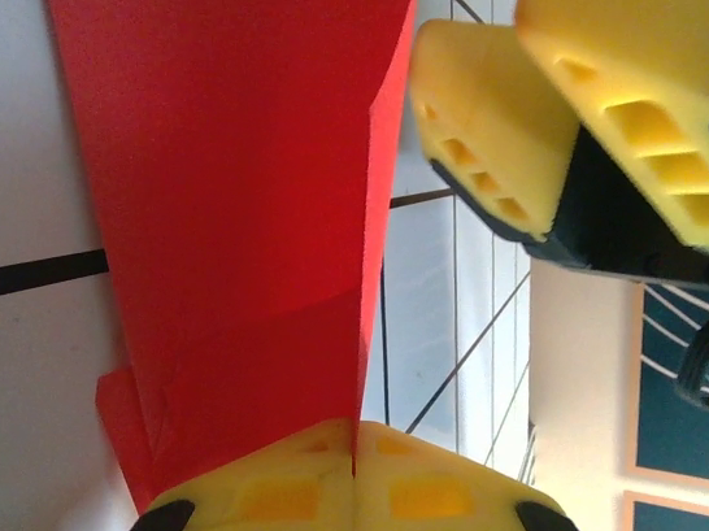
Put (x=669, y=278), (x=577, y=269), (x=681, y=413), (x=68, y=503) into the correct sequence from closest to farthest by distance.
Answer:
(x=68, y=503) → (x=669, y=278) → (x=577, y=269) → (x=681, y=413)

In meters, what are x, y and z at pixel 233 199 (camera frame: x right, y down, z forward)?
(-0.025, -0.014, 0.106)

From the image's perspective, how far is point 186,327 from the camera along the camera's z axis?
10.3 centimetres

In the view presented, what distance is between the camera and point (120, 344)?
0.090 meters

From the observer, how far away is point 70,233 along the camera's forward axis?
80mm

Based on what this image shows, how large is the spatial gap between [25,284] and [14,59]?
0.107 feet

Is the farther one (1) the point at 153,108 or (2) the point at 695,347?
(2) the point at 695,347

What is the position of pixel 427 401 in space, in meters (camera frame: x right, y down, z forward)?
(0.035, 0.065, 0.248)

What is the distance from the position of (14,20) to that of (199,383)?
0.071 m

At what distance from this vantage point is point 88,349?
0.275 feet

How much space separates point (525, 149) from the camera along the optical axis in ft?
0.448

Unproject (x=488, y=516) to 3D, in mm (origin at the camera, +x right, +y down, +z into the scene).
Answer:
(16, 30, 62)

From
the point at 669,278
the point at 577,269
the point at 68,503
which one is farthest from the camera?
the point at 577,269

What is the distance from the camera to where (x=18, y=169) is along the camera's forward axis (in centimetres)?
7.2

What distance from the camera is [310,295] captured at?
0.386ft

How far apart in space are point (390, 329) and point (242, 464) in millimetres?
132

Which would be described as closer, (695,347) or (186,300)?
(186,300)

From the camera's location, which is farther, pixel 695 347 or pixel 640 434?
pixel 640 434

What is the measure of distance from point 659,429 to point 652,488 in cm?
7.4

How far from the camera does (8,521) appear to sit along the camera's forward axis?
73 mm

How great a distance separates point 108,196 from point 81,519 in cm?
5.4

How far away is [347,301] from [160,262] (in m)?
0.044

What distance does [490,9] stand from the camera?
33.6 cm
